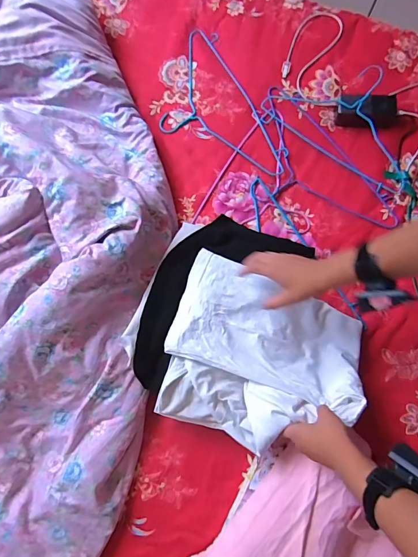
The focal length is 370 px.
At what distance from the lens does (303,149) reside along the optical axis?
33.05 inches

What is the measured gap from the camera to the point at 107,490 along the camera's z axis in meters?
0.686

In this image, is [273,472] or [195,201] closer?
[273,472]

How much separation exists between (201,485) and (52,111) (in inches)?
32.82

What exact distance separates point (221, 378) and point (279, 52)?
778 mm

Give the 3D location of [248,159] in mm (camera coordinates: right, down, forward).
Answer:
(92, -272, 839)

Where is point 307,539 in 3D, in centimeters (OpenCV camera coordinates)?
(16.3, 43.3, 60.2)

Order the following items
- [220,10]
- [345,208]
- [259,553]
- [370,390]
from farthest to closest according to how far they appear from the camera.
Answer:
1. [220,10]
2. [345,208]
3. [370,390]
4. [259,553]

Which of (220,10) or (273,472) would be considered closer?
(273,472)

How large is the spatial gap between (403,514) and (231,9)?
3.498 feet

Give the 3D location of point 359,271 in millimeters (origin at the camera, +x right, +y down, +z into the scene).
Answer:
(213, -10, 514)

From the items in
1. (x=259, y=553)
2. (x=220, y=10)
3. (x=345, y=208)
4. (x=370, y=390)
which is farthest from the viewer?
(x=220, y=10)

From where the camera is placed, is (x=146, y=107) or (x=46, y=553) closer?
(x=46, y=553)

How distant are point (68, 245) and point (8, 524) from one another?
0.505 meters

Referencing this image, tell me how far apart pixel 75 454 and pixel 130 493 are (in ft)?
0.411

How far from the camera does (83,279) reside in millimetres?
650

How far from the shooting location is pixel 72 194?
682mm

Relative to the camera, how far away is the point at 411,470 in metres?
0.453

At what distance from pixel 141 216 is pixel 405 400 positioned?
2.029 feet

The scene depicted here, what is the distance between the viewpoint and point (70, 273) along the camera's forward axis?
2.121 ft

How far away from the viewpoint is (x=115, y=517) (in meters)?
0.678

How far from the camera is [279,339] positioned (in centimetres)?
69.0

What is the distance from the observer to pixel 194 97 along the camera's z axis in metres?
0.884
